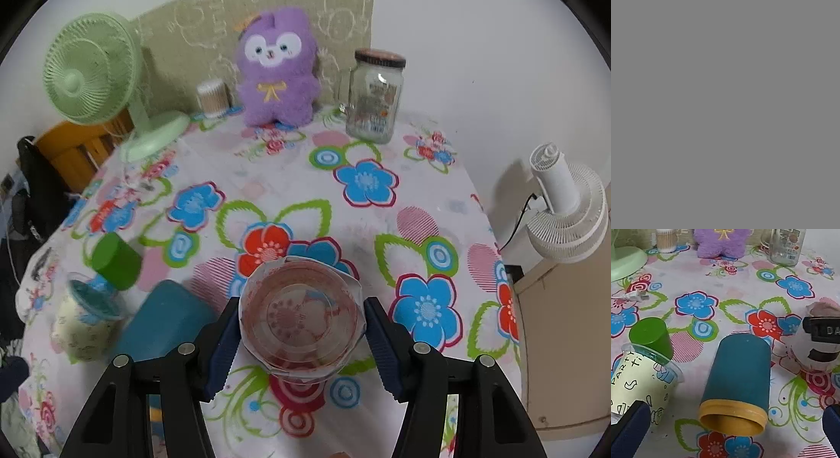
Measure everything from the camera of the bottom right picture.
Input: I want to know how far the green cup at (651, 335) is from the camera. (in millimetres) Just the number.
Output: 233
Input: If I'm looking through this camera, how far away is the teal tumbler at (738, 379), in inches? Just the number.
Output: 8
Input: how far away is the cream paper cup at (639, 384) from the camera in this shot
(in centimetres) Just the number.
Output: 17
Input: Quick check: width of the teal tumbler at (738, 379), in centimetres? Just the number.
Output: 6
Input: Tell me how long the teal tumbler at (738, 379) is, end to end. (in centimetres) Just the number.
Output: 11
